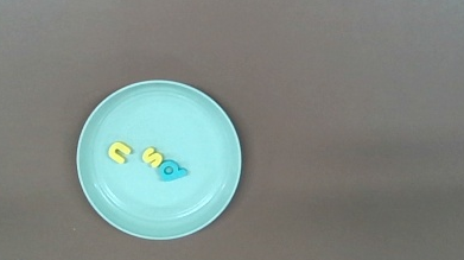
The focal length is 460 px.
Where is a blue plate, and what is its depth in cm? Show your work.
Pixel: (170, 201)
Edges: (77, 160), (240, 160)
Apparent size = 240 - 77 = 163 px
Actual size ≈ 19.8 cm
Distance = focal length × actual size / apparent size = 460 × 19.8 / 163 = 55.9 cm
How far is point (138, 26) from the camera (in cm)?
55.5
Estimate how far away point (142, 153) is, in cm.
57.2
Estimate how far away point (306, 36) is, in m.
0.555
